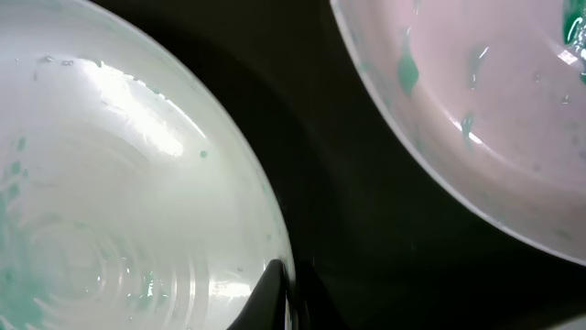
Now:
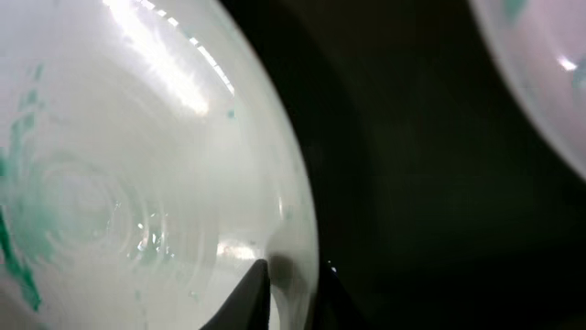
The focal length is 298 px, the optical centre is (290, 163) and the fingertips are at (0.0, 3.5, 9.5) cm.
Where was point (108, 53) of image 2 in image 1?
[86, 117]
